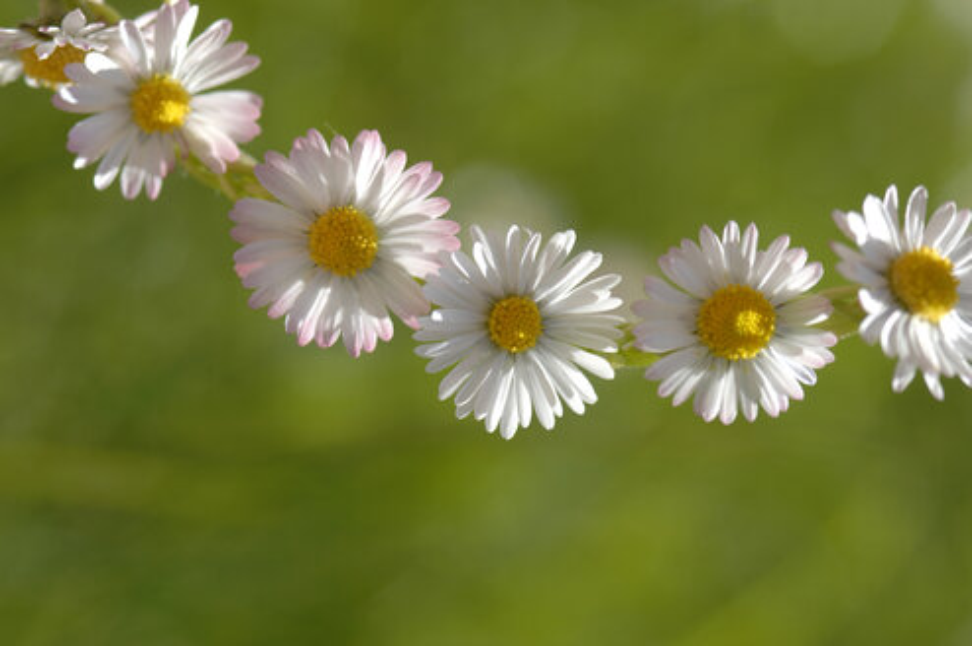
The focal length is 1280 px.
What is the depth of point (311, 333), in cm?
12.6
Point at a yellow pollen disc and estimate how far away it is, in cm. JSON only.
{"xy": [923, 284], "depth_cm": 12.3}
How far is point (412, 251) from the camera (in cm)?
12.6
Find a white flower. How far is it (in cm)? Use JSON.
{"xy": [343, 239], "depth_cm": 12.4}
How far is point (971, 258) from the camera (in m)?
0.128
